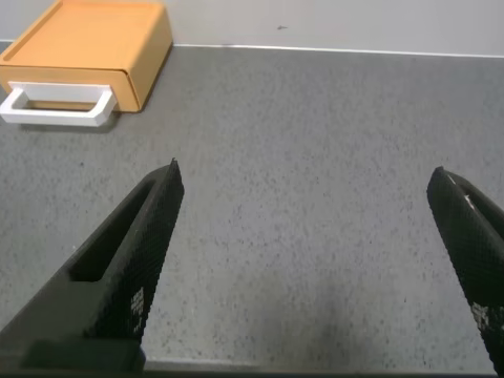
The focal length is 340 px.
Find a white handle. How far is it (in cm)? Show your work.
Location: (27, 90)
Opposite edges: (3, 102), (114, 106)
Size in the image = sqrt((114 - 3)^2 + (106 - 102)^2) = 111 px
Physical size ≈ 15.2 cm
Depth = focal length * physical size / size in the image = 340 * 15.2 / 111 = 46.6 cm
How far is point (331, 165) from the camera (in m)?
0.462
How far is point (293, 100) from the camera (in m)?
0.553
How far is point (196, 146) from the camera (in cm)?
48.5
